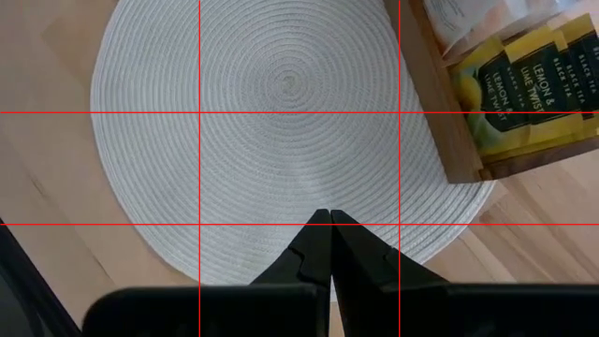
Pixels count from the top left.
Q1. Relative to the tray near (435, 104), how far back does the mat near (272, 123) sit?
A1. 0.036 m.

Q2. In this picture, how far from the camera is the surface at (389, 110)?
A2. 0.254 m.

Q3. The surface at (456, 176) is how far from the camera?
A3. 0.229 m.

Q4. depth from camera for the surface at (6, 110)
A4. 0.286 m.

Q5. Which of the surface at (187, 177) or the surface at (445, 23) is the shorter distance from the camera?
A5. The surface at (445, 23).

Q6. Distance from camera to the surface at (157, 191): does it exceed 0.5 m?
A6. No.

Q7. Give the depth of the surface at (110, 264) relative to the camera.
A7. 0.267 m.

